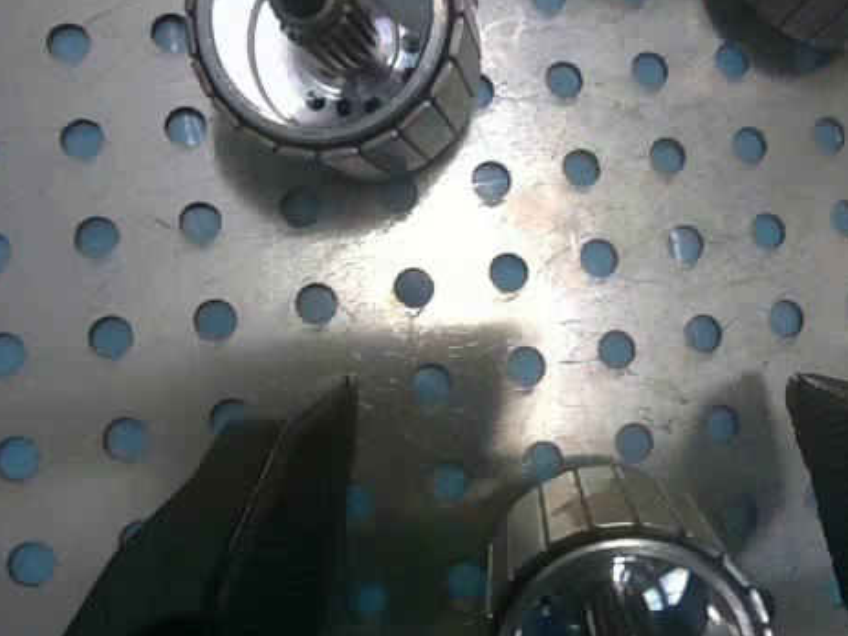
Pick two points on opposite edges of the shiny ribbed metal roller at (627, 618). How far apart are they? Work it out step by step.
True size: about 3.6 cm
Edges: (489, 618), (768, 618)
Apparent size = 768 - 489 = 279 px
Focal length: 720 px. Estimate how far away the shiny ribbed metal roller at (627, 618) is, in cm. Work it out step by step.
Depth = focal length * true size / apparent size = 720 * 3.6 / 279 = 9.3 cm
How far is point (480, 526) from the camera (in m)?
0.113
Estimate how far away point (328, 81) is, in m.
0.101
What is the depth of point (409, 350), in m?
0.114
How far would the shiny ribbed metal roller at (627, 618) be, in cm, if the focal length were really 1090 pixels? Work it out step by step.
Depth = focal length * true size / apparent size = 1090 * 3.6 / 279 = 14.1 cm
